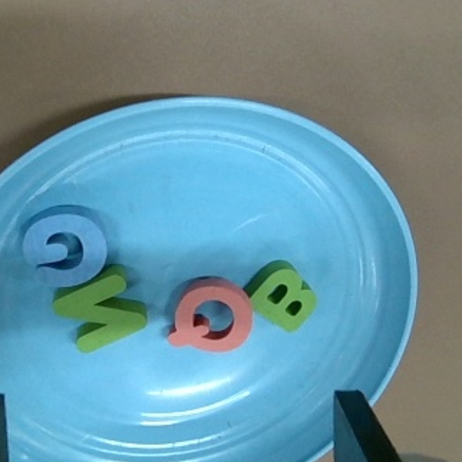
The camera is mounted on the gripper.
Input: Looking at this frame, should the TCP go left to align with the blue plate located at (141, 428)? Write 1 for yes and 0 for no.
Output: 1
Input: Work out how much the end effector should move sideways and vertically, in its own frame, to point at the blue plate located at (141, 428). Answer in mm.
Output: left 19mm and down 57mm
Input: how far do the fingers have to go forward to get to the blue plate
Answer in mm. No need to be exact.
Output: 90mm
